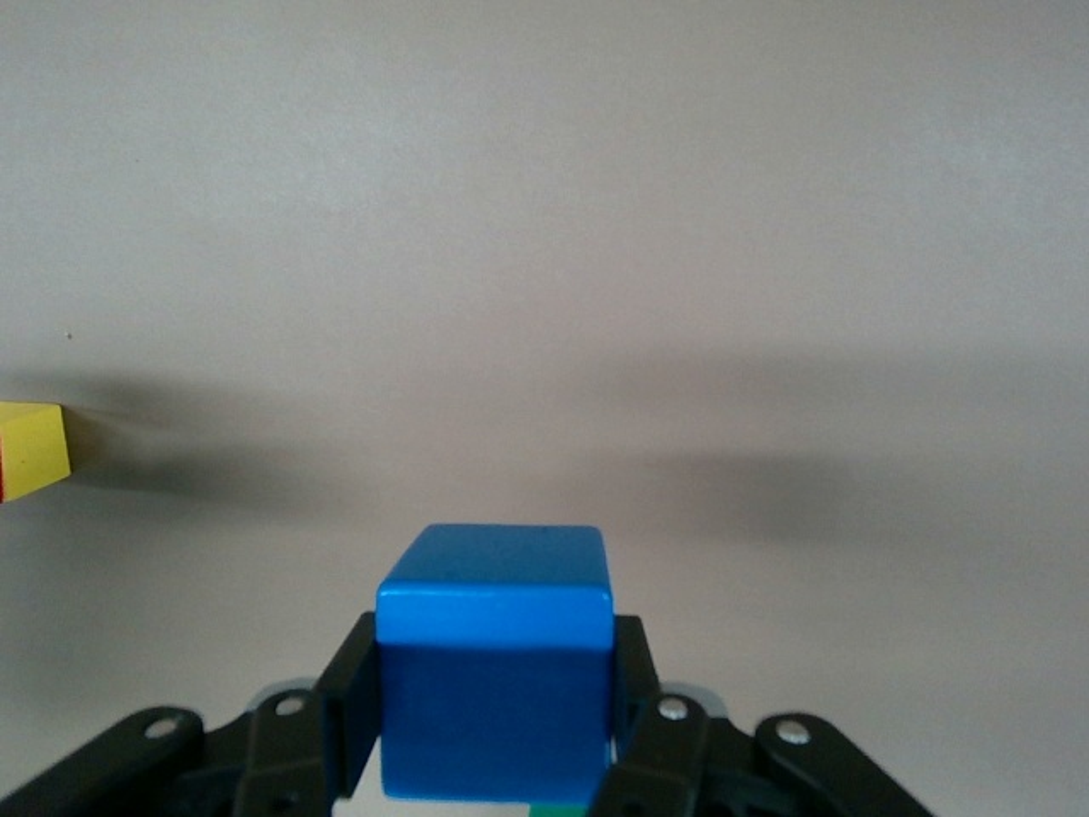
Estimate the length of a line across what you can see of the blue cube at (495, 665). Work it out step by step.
Actual size ≈ 4.9 cm
Edges: (380, 665), (613, 665)
Apparent size = 613 - 380 = 233 px
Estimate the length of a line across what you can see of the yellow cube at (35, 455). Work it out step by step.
Actual size ≈ 5.5 cm
Edges: (35, 404), (35, 491)
Apparent size = 491 - 404 = 87 px
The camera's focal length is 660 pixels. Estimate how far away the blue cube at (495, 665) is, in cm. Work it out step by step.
Distance = focal length × actual size / apparent size = 660 × 4.9 / 233 = 13.9 cm
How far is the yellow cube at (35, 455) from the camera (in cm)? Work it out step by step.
Distance = focal length × actual size / apparent size = 660 × 5.5 / 87 = 41.7 cm
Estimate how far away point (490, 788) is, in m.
0.138
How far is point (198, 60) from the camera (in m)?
0.374
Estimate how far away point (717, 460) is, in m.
0.411
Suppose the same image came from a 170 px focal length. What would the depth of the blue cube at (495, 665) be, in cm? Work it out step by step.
Distance = focal length × actual size / apparent size = 170 × 4.9 / 233 = 3.6 cm
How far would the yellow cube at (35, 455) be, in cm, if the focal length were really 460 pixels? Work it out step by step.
Distance = focal length × actual size / apparent size = 460 × 5.5 / 87 = 29.1 cm
